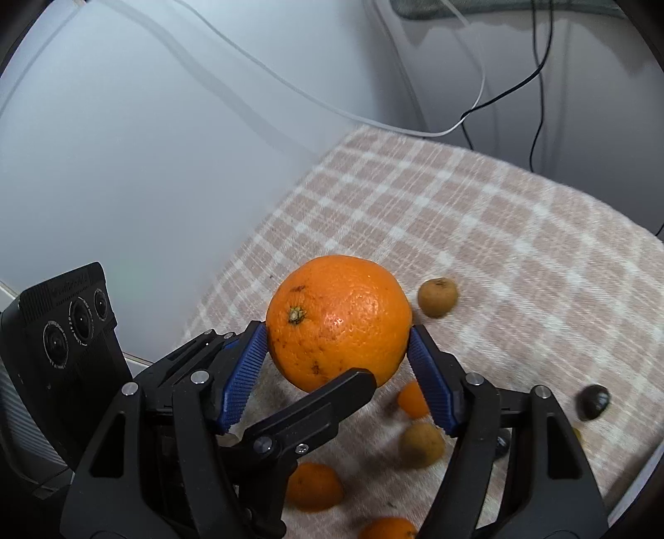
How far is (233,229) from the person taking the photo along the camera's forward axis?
296mm

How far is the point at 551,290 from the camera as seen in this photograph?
0.125m

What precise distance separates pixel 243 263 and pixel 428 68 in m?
0.393

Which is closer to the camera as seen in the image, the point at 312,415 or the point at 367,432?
the point at 312,415

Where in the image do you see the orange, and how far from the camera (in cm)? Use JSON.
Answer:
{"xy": [338, 324], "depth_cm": 9.6}

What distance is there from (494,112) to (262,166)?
341 millimetres

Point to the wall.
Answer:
[125, 145]

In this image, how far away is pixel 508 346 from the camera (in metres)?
0.126

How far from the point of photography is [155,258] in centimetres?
24.7

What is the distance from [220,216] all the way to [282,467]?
0.276m

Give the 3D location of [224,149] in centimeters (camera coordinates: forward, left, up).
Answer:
(24.6, 12.3, 12.5)

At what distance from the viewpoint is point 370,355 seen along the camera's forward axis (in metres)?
0.096

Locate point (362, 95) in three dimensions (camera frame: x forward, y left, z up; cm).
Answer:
(31.8, -4.1, 24.6)

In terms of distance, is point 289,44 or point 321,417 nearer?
point 321,417

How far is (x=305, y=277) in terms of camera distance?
0.363 feet

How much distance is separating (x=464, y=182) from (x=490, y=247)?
70 mm

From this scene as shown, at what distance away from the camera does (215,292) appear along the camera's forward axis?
0.289 m

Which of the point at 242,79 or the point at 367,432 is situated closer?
the point at 367,432

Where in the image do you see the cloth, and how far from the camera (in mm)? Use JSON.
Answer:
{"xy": [519, 249], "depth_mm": 149}

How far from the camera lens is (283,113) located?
0.877 feet
